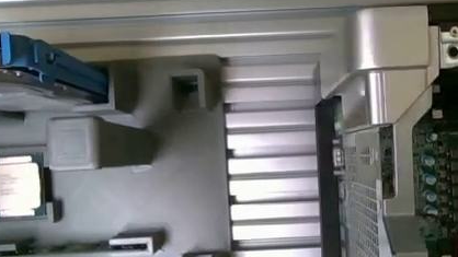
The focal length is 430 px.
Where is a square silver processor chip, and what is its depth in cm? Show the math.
Pixel: (16, 193)
Endpoints: (14, 157), (17, 217)
Apparent size = sqrt((17 - 14)^2 + (217 - 157)^2) = 60 px
Physical size: about 5.0 cm
Depth = focal length * physical size / apparent size = 430 * 5.0 / 60 = 35.8 cm
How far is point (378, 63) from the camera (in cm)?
20.4
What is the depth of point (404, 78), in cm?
20.6
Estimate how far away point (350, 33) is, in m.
0.211
